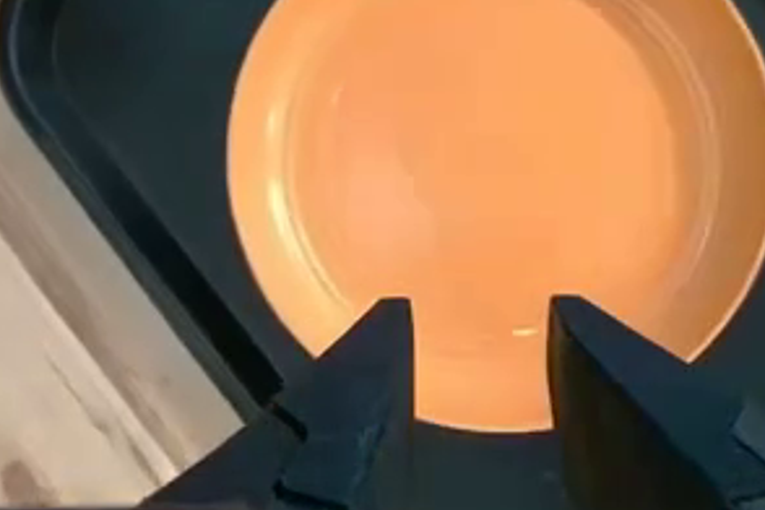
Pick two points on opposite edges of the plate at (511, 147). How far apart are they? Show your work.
Actual size ≈ 25.0 cm
Edge pixels: (251, 272), (750, 31)
Size in pixels = √((750 − 251)² + (272 − 31)²) = 554 px
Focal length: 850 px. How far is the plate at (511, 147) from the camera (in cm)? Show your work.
Distance = focal length × actual size ÷ size in pixels = 850 × 25.0 ÷ 554 = 38.4 cm
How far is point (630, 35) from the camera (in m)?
0.412
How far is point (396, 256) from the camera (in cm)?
40.7
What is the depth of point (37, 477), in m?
0.408
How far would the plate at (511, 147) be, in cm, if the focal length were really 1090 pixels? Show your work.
Distance = focal length × actual size ÷ size in pixels = 1090 × 25.0 ÷ 554 = 49.2 cm
